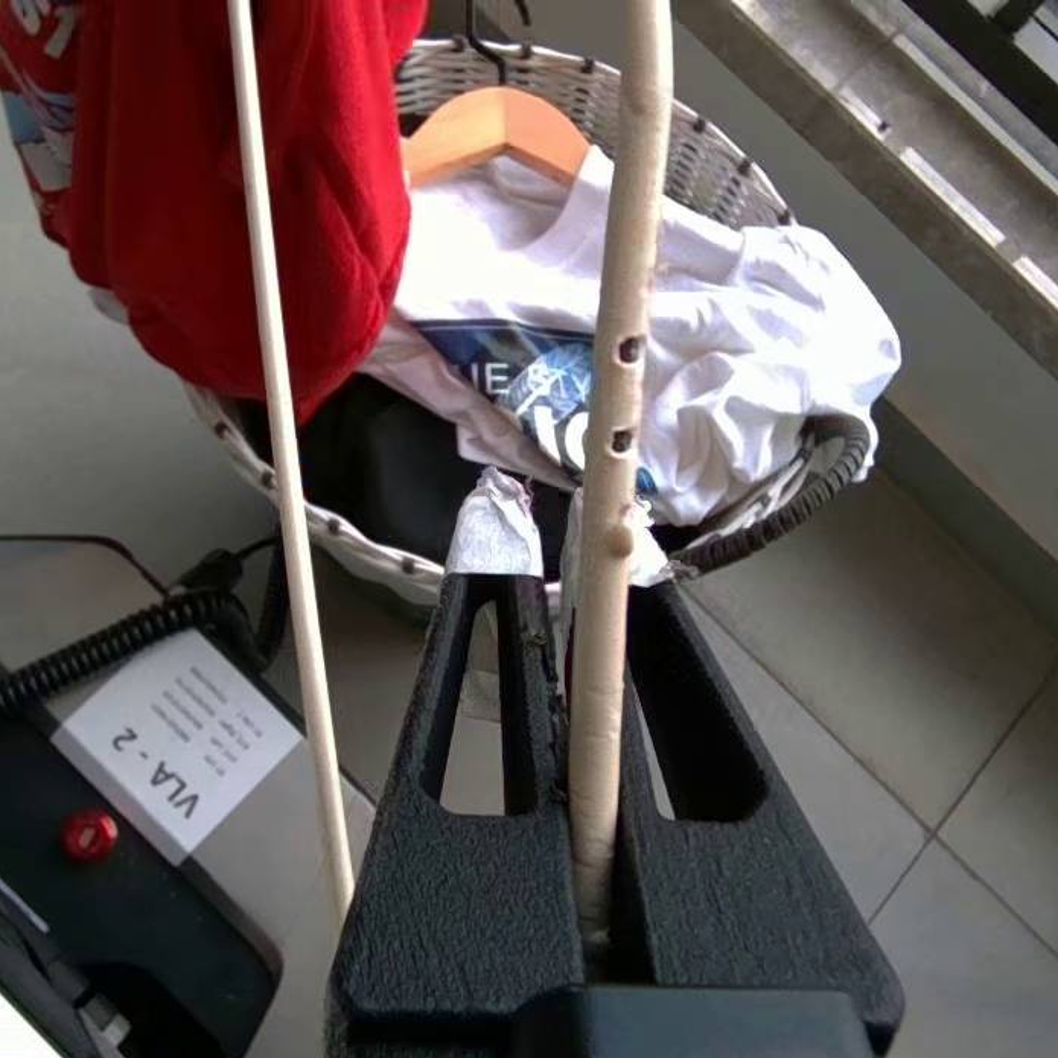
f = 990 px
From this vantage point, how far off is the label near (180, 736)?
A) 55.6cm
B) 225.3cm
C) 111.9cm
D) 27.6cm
A

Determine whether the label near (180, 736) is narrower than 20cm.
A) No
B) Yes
B

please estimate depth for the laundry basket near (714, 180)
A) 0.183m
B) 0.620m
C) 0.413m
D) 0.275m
B

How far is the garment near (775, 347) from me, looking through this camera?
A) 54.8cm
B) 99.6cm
A

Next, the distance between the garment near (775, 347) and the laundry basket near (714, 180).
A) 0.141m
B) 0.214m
A

